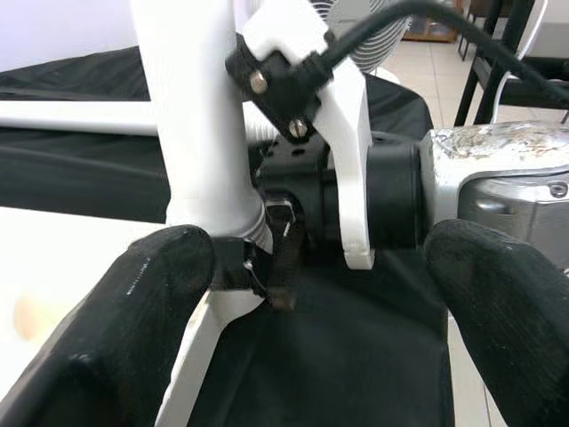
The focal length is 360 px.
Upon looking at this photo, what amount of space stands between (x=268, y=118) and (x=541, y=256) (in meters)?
0.086

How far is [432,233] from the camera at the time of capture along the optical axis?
0.316 feet

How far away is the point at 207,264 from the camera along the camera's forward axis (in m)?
0.099

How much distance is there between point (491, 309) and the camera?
0.071 metres

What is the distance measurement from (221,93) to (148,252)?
76mm

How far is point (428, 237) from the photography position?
3.94 inches

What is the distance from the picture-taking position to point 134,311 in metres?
0.061

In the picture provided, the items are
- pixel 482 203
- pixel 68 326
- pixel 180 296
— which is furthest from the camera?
pixel 482 203

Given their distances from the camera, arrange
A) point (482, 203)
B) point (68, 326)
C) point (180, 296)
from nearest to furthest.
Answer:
point (68, 326)
point (180, 296)
point (482, 203)

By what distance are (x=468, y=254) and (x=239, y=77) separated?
8.5cm

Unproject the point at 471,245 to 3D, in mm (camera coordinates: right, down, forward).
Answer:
(40, 7, 78)

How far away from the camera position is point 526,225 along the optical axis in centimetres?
11.9

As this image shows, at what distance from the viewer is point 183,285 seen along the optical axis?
82 mm

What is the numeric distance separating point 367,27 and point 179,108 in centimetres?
7.0

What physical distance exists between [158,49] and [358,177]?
0.083 meters

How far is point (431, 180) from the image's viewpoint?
128mm

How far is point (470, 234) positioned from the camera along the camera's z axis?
81 millimetres

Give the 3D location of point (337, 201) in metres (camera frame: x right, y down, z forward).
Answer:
(0.020, -0.005, 0.140)

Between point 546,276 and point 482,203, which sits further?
point 482,203

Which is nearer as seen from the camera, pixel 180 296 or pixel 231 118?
pixel 180 296

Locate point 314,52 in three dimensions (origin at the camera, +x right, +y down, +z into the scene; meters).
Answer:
(0.008, -0.047, 0.103)

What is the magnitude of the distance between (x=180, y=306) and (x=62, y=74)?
0.591 metres
